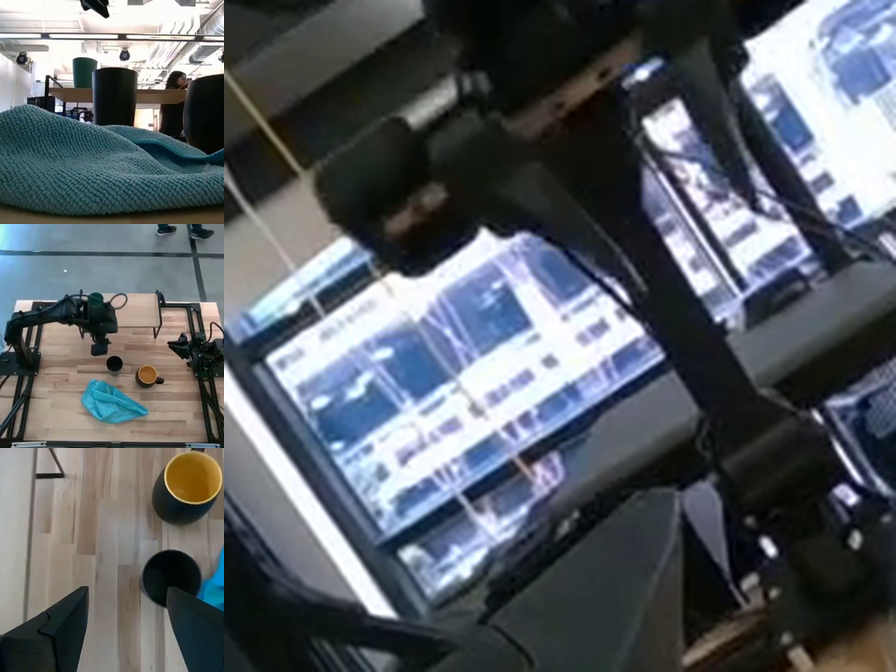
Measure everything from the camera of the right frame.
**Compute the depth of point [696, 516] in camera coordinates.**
1.10 meters

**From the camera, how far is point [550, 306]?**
3.72 meters

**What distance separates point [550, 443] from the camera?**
3.75 meters

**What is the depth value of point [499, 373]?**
3.76 meters

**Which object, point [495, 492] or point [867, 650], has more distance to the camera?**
Point [495, 492]

